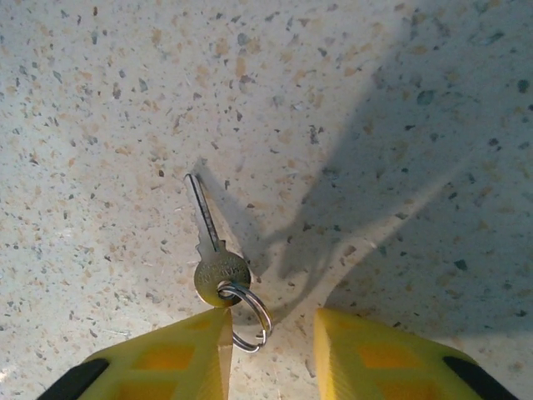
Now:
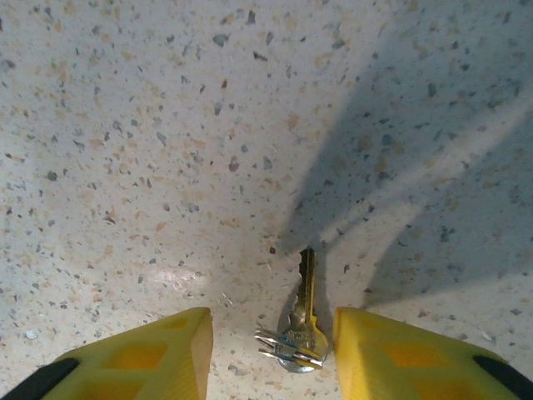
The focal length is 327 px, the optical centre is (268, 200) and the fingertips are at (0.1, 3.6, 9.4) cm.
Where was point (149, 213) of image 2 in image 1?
[61, 151]
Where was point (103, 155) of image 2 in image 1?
[18, 100]
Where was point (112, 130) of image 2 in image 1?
[20, 75]
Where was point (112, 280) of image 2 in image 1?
[45, 218]
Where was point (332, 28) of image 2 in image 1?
out of view
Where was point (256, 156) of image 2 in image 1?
[133, 79]
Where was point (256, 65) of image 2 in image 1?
out of view
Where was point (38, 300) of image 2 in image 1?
out of view
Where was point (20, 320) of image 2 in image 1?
out of view
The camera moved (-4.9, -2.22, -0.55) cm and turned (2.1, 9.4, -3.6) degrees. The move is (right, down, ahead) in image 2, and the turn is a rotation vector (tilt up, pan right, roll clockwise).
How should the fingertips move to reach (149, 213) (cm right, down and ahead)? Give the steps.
In image 1: (61, 151)
Lens distortion: small
With the camera's turn undone = (61, 151) rotated by (-2.1, -9.4, 3.6) degrees = (-18, 141)
Parallax in x = -18 - 149 = -167 px
Pixels from centre = -18 - 268 = -286 px
Depth = (focal length × move right - pixels from centre × move ahead) / parallax = (327 × (-4.9) - (-286) × (-0.55)) / (-167) = (-1602.3 - 157.3) / (-167) = -1759.6 / (-167) = 10.5 cm
Right of the camera = (x - centre x) × depth / focal length = (149 - 268) × 10.5 / 327 = -3.8 cm
Down from the camera = (y - centre y) × depth / focal length = (213 - 200) × 10.5 / 327 = 0.4 cm
From the fingertips = (right, down, depth) - fingertips = (-3.8, 0.4, 10.5) - (0.1, 3.6, 9.4) = (-3.9, -3.2, 1.1) cm
Between the fingers? no
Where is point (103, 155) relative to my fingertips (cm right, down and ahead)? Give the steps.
In image 1: (18, 100)
Lens distortion: small
With the camera's turn undone = (18, 100) rotated by (-2.1, -9.4, 3.6) degrees = (-68, 79)
Parallax in x = -68 - 103 = -171 px
Pixels from centre = -68 - 268 = -336 px
Depth = (focal length × move right - pixels from centre × move ahead) / parallax = (327 × (-4.9) - (-336) × (-0.55)) / (-171) = (-1602.3 - 184.8) / (-171) = -1787.1 / (-171) = 10.5 cm
Right of the camera = (x - centre x) × depth / focal length = (103 - 268) × 10.5 / 327 = -5.3 cm
Down from the camera = (y - centre y) × depth / focal length = (155 - 200) × 10.5 / 327 = -1.4 cm
From the fingertips = (right, down, depth) - fingertips = (-5.3, -1.4, 10.5) - (0.1, 3.6, 9.4) = (-5.4, -5.0, 1.1) cm
Between the fingers? no
